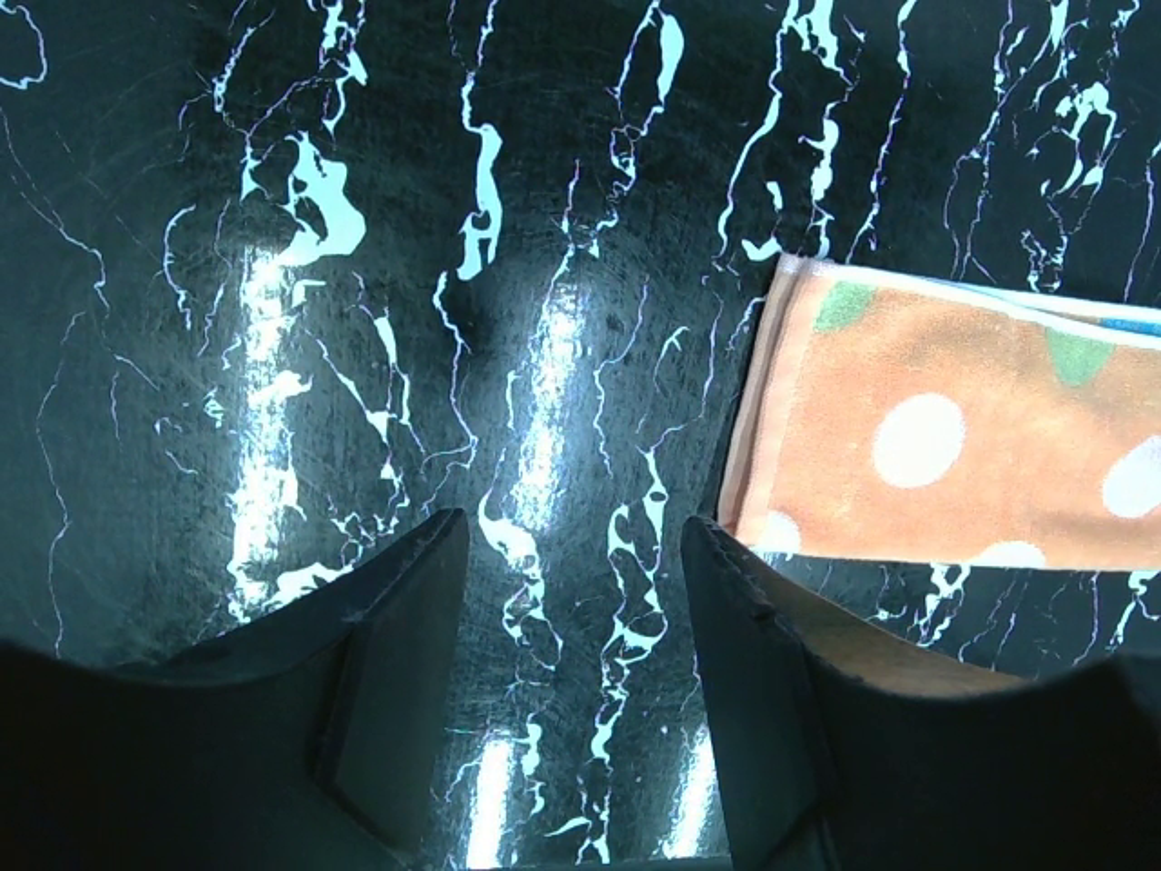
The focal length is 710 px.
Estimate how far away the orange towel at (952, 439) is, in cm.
32.0
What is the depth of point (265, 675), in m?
0.063
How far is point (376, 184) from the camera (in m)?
0.237
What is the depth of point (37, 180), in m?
0.216
